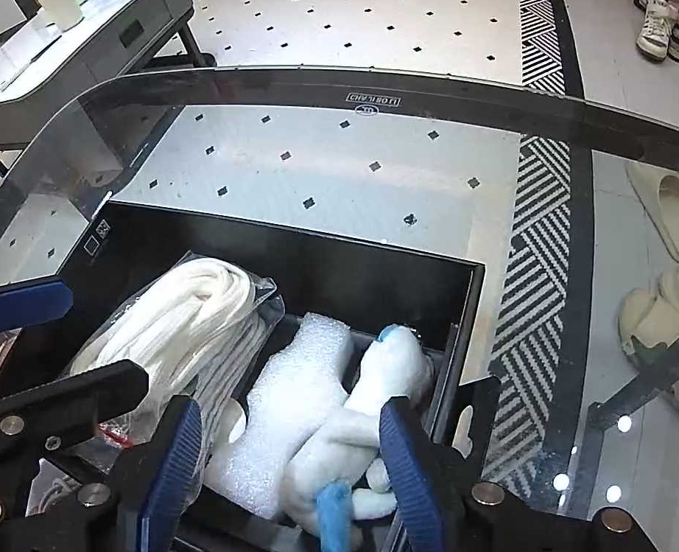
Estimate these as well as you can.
If you measured straight from the surface at (180,367) to the plush near (343,450) with a ruler, what would you get? Tell me briefly.
Close to 7.4cm.
What is the Euclidean distance between the surface at (230,384) and the surface at (663,312)? Tell me briefly.
Just about 69.4cm.
Let me know the depth of the plush near (343,450). Answer in a sentence.
The depth is 15.7cm.
Which of the two, the surface at (180,367) or the surface at (118,108), is further from the camera? Answer in a sentence.
It's the surface at (118,108).
